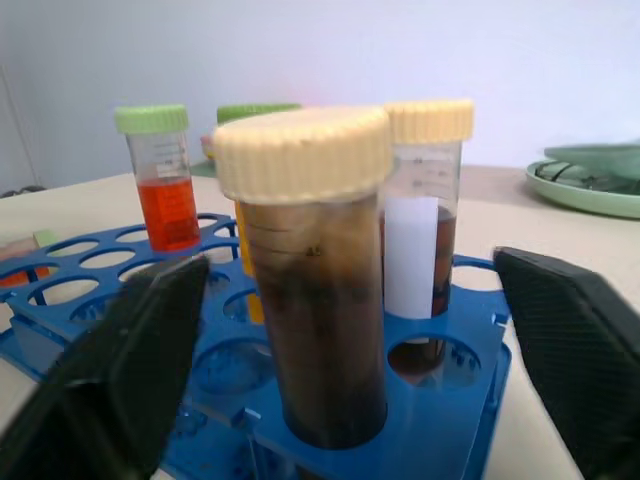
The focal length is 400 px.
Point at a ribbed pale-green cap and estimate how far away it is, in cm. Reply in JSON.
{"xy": [161, 119], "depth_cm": 19.3}
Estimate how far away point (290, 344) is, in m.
0.087
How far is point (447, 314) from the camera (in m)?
0.148
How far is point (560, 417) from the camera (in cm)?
7.2
